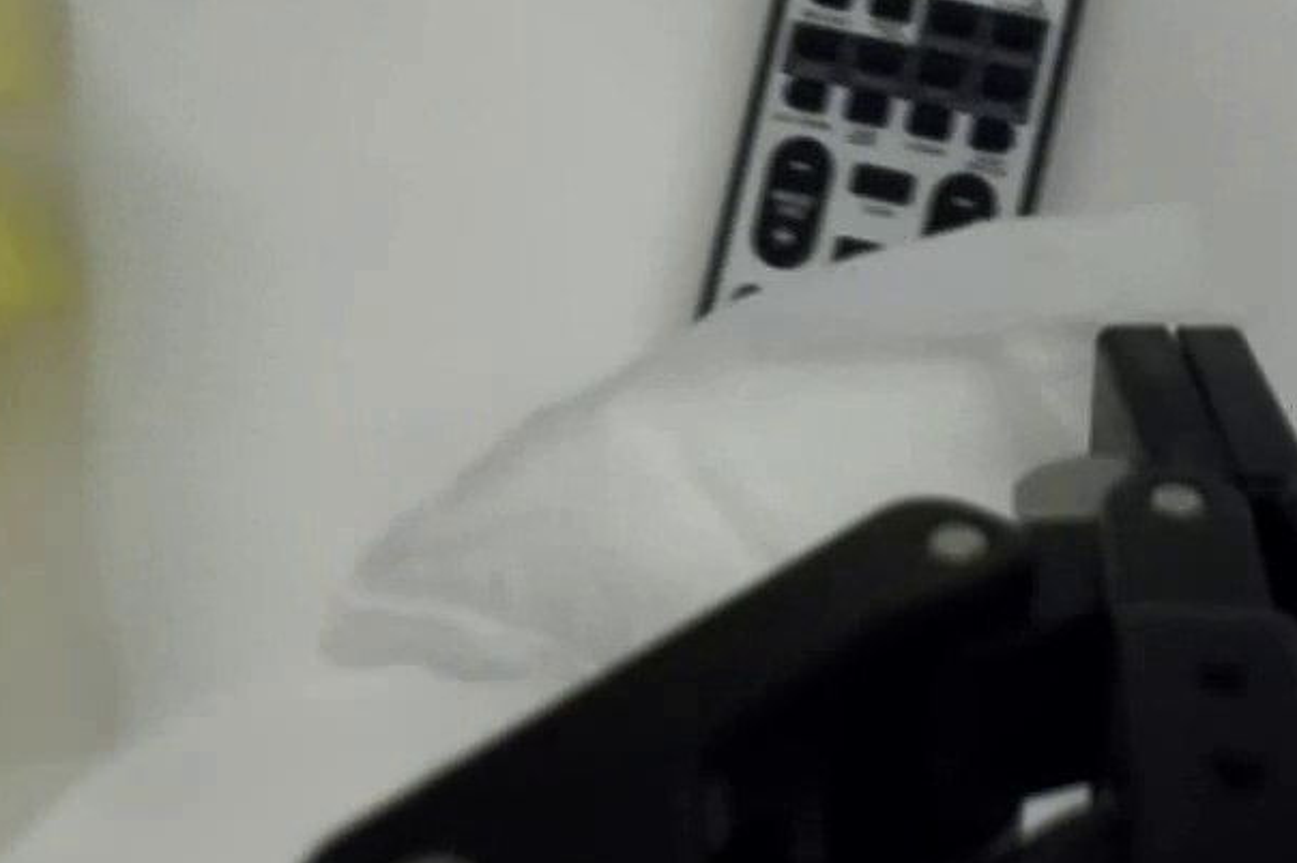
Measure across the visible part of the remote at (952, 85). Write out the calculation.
Physical size ≈ 5.0 cm
Opposite edges: (764, 41), (1056, 110)
Size in the image = √((1056 − 764)² + (110 − 41)²) = 300 px
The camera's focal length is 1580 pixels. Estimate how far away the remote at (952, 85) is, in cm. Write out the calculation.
Distance = focal length × physical size ÷ size in the image = 1580 × 5.0 ÷ 300 = 26.3 cm
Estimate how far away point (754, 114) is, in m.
0.261
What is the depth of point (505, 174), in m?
0.284
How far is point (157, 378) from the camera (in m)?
0.287
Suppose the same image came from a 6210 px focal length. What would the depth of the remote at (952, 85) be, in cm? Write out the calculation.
Distance = focal length × physical size ÷ size in the image = 6210 × 5.0 ÷ 300 = 103.5 cm
